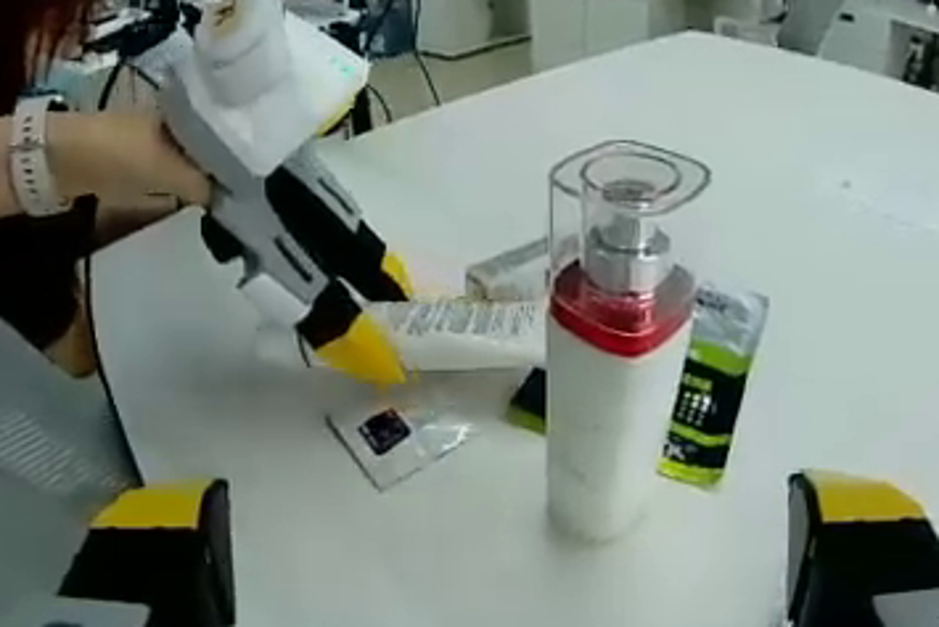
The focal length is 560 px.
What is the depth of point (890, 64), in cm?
193.1
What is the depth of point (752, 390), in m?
0.286
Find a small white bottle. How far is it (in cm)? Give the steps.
Position in the image: (620, 300)
Endpoints: (547, 341), (685, 344)
Size in pixels = sqrt((685 - 547)**2 + (344 - 341)**2) = 138 px
True size ~ 4.2 cm
Distance from the camera = focal length * true size / size in pixels = 560 * 4.2 / 138 = 17.0 cm
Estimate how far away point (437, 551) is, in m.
0.217
